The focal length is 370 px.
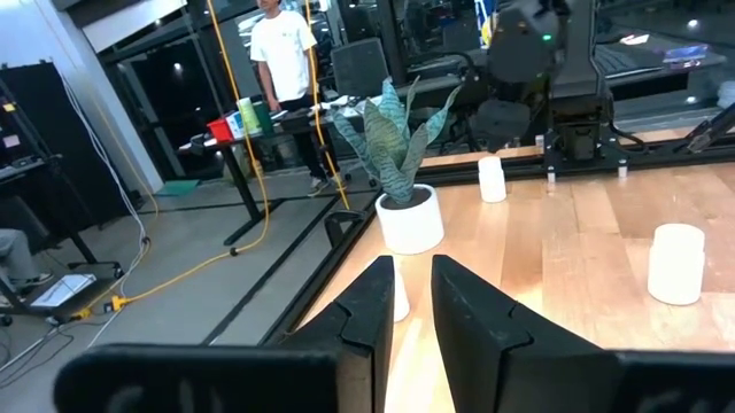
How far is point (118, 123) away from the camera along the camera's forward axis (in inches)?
148.52

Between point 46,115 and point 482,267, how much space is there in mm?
4271

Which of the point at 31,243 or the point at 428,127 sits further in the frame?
the point at 31,243

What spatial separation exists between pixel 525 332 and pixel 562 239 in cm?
48.2

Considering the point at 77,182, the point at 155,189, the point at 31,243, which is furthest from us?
the point at 155,189

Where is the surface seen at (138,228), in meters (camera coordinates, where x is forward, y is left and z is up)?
(3.534, 2.228, -0.176)

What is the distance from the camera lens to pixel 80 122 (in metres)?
3.562

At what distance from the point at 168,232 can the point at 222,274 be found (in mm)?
1273

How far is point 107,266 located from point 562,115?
9.960 ft

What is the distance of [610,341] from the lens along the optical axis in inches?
13.21

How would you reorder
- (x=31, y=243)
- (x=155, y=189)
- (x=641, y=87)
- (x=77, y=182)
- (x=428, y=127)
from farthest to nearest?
(x=155, y=189) > (x=77, y=182) > (x=31, y=243) > (x=641, y=87) > (x=428, y=127)

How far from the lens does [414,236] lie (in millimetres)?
518

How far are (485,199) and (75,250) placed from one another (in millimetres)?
3701

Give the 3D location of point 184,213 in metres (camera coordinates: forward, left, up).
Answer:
(3.581, 1.806, -0.034)

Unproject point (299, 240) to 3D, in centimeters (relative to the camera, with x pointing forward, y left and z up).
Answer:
(245.1, 47.3, -19.7)

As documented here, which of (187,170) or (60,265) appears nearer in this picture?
(60,265)

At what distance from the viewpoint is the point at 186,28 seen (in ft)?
11.264

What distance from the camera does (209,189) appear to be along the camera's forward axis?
13.399 ft

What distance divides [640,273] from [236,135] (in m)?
2.211

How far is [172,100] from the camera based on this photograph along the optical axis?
12.331 ft

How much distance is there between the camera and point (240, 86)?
11.626 ft

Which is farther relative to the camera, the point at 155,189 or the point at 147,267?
the point at 155,189

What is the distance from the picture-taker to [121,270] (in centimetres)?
271.2
